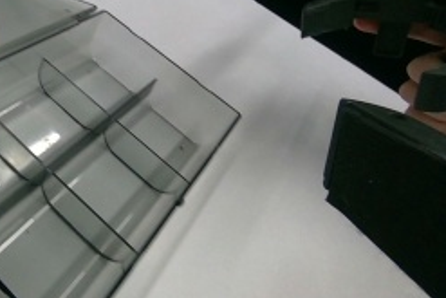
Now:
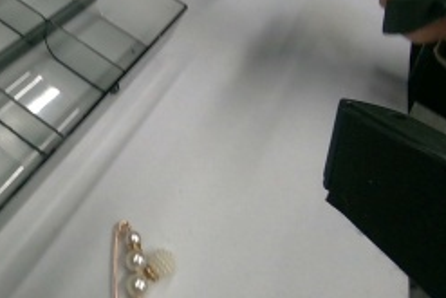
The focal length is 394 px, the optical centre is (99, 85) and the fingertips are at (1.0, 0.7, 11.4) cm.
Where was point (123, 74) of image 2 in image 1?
[189, 185]
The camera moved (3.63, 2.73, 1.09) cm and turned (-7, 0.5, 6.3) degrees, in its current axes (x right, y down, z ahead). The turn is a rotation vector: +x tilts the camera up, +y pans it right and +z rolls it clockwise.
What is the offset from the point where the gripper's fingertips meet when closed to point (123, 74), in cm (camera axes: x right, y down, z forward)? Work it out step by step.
Match in image 1: (189, 185)
Lens distortion: small
With the camera's turn undone = (189, 185) rotated by (7, -0.5, -6.3) degrees = (191, 125)
Parallax in x = 191 - 123 = 68 px
Pixels from centre = 191 - 99 = 92 px
Depth = (focal length * move right - pixels from centre * move ahead) / parallax = (394 * 3.63 - 92 * 1.09) / 68 = (1430.22 - 100.28) / 68 = 1329.94 / 68 = 19.6 cm
Right of the camera = (x - centre x) * depth / focal length = (123 - 99) * 19.6 / 394 = 1.2 cm
Down from the camera = (y - centre y) * depth / focal length = (74 - 85) * 19.6 / 394 = -0.5 cm
Offset = (right, down, depth) - fingertips = (1.2, -0.5, 19.6) - (1.0, 0.7, 11.4) = (0.2, -1.2, 8.2) cm
Is that point where the fingertips would close? no
